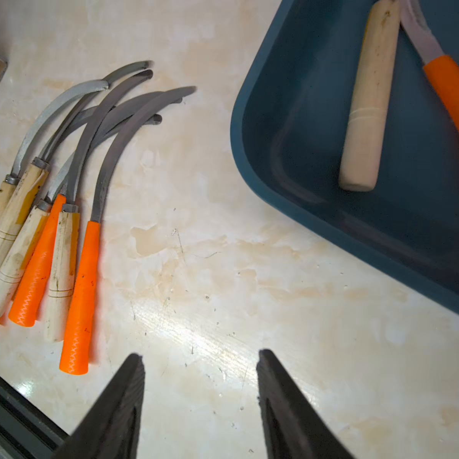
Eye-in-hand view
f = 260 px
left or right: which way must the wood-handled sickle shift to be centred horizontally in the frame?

Left

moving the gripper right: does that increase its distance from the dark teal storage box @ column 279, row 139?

No

